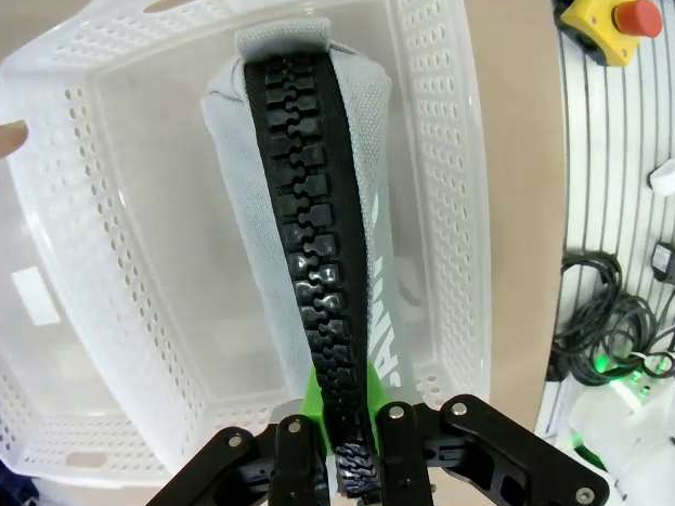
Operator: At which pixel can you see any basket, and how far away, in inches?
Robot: [449, 159], 7.3 inches
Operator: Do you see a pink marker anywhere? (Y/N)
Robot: N.
